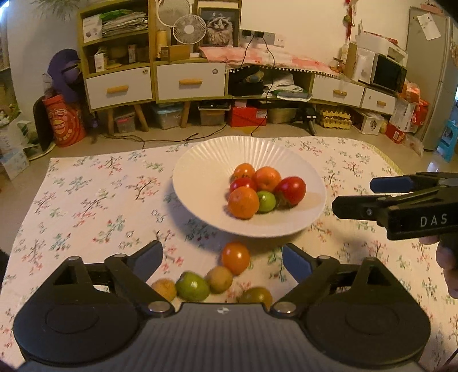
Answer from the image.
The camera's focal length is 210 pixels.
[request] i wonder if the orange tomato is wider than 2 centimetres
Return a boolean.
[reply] true
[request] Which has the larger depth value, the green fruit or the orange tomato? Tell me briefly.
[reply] The farther one is the green fruit.
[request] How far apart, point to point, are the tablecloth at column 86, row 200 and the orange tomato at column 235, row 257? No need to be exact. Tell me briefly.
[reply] ~25 centimetres
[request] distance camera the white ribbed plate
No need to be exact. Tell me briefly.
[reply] Its depth is about 31 centimetres.
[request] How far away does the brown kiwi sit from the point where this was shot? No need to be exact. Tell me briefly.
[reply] The brown kiwi sits about 20 centimetres away.
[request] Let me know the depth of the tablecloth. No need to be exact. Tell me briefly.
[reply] 29 centimetres, roughly.
